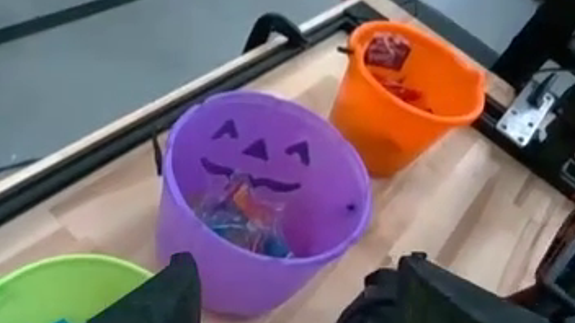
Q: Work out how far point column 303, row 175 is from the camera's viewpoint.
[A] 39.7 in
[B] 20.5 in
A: B
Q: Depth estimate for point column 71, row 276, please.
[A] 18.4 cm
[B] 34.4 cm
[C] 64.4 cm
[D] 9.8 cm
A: B
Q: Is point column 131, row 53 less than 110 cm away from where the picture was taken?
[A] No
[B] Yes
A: A
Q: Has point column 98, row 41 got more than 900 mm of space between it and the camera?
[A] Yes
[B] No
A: A
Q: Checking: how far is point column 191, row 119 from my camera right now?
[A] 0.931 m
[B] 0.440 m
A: B
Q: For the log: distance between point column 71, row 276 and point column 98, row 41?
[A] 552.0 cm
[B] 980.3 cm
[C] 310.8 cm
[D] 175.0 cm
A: D
